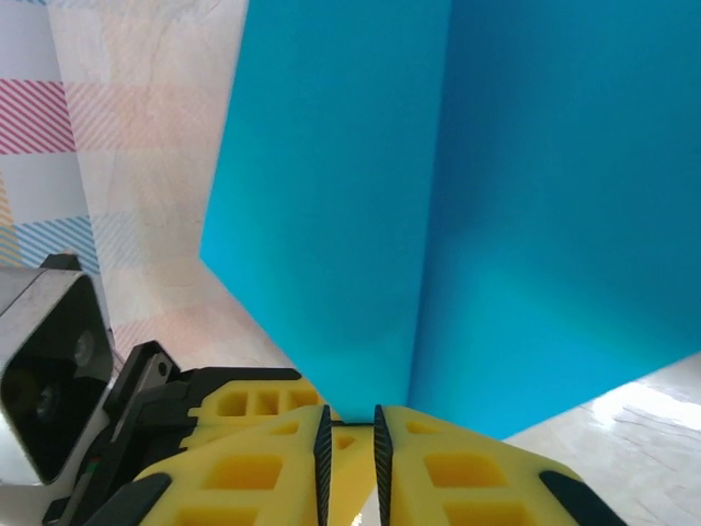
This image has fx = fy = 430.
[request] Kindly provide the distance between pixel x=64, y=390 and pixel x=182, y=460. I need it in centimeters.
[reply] Around 6.7 centimetres.
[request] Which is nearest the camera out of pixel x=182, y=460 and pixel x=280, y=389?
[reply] It looks like pixel x=182, y=460 is nearer.
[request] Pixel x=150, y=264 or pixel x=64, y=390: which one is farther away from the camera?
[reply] It would be pixel x=150, y=264.
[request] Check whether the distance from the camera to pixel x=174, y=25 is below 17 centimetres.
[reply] No.
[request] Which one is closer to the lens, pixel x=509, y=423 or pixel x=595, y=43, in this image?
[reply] Pixel x=595, y=43, I think.
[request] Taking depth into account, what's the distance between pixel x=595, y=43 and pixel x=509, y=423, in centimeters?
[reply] The distance is about 10.6 centimetres.
